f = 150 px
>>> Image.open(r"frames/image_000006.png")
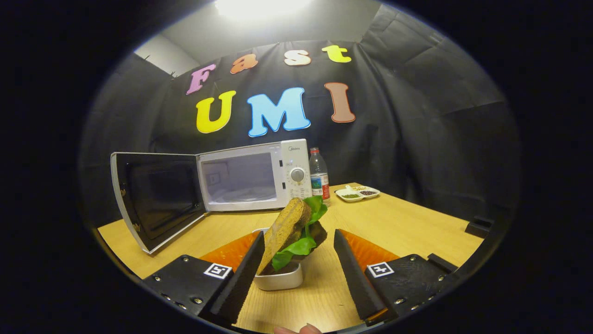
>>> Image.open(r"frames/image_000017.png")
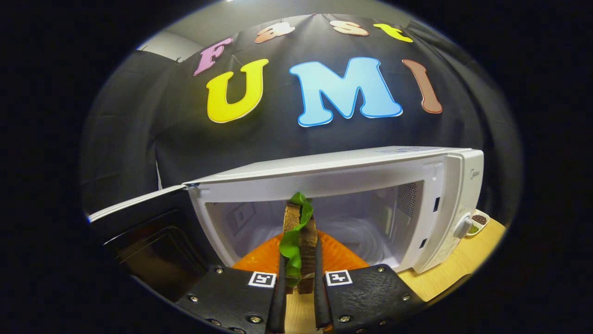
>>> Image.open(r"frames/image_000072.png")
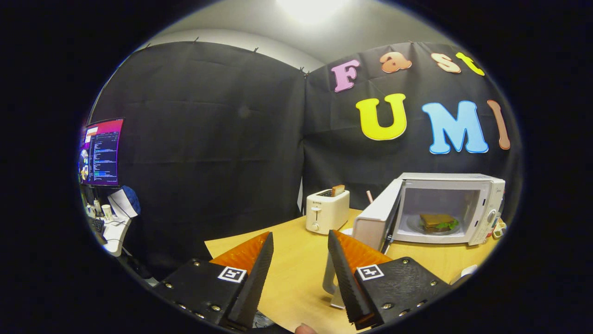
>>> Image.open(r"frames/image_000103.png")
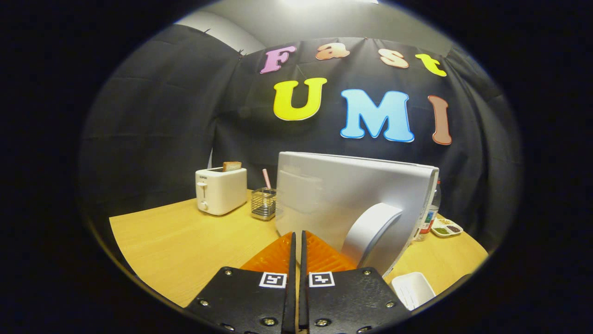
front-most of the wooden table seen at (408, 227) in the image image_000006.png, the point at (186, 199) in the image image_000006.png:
wooden table seen at (408, 227) in the image image_000006.png
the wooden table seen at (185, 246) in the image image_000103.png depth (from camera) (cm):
24.8
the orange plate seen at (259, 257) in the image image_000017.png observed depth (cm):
8.9
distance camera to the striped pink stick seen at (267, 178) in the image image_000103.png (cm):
55.8
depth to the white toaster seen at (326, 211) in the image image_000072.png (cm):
49.2
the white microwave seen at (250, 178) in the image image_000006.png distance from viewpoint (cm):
50.6
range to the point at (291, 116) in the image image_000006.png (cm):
75.0
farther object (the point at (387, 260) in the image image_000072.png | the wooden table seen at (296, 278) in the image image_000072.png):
wooden table seen at (296, 278) in the image image_000072.png
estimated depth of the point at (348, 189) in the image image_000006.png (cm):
58.9
